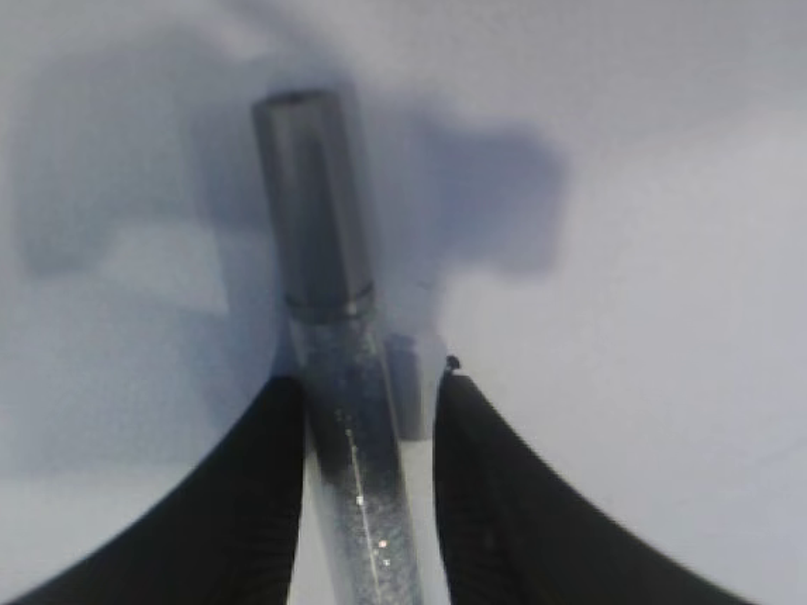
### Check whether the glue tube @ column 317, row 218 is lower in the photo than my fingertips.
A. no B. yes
A

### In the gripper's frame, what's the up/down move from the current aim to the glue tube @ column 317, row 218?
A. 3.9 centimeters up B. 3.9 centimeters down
A

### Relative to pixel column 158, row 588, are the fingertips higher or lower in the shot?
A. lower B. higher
B

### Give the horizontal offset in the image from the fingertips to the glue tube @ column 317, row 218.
0.8 centimeters to the left

